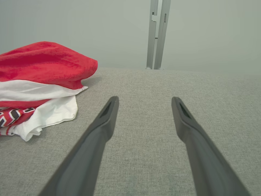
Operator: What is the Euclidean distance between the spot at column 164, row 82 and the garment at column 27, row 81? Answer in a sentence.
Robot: The spot at column 164, row 82 and the garment at column 27, row 81 are 284 millimetres apart.
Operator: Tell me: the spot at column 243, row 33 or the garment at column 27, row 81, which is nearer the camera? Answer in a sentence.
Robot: Of the two, the spot at column 243, row 33 and the garment at column 27, row 81, the one nearest the camera is the garment at column 27, row 81.
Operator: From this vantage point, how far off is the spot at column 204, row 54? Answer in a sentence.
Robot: The picture puts the spot at column 204, row 54 at a depth of 658 millimetres.
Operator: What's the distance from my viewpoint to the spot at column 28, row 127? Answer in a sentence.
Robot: The estimated depth of the spot at column 28, row 127 from the camera is 203 millimetres.
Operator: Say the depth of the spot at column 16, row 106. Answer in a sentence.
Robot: The range from the camera to the spot at column 16, row 106 is 212 millimetres.
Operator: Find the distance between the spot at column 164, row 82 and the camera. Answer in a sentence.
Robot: The distance from the camera to the spot at column 164, row 82 is 342 millimetres.
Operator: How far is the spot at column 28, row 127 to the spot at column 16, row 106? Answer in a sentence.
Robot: The Euclidean distance from the spot at column 28, row 127 to the spot at column 16, row 106 measures 41 millimetres.
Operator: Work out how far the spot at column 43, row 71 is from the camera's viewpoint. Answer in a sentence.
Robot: The distance between the lens and the spot at column 43, row 71 is 245 millimetres.
